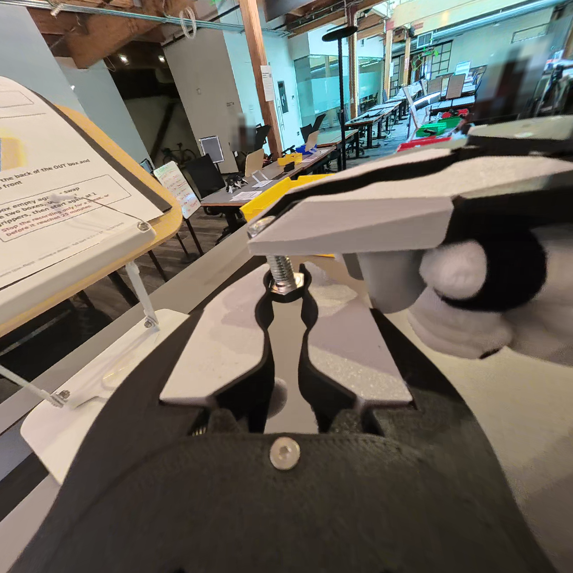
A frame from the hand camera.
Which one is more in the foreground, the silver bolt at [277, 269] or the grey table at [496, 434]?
silver bolt
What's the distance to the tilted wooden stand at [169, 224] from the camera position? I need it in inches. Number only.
12
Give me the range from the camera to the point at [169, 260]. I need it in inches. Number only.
131
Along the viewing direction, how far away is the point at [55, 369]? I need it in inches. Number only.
15
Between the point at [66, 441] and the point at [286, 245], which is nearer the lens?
point at [286, 245]
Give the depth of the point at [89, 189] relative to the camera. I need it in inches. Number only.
11
